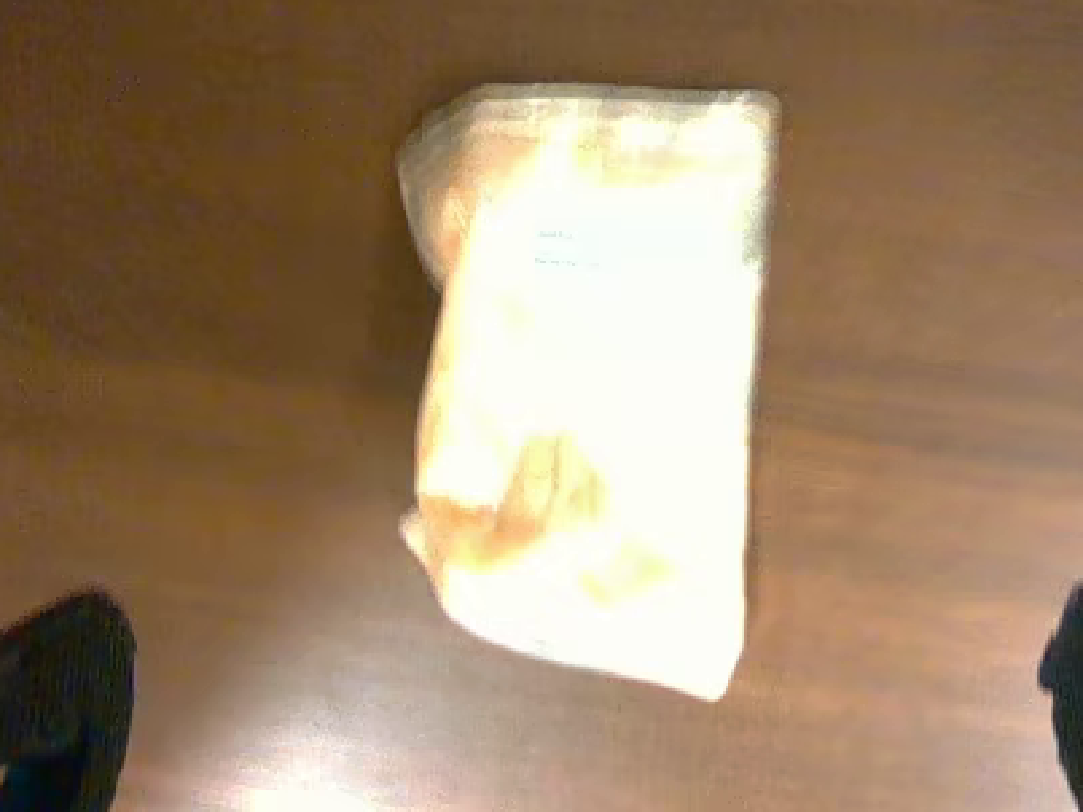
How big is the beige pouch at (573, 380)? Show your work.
Actual size ≈ 21.6 cm
Edge pixels: (556, 659), (591, 87)
Size in the image = √((591 − 556)² + (659 − 87)²) = 573 px
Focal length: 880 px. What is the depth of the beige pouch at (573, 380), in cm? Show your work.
Depth = focal length × actual size / size in the image = 880 × 21.6 / 573 = 33.2 cm
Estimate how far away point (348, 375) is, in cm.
34.8
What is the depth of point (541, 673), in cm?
35.1
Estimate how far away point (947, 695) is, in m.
0.33
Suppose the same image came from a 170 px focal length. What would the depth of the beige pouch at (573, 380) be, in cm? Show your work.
Depth = focal length × actual size / size in the image = 170 × 21.6 / 573 = 6.4 cm
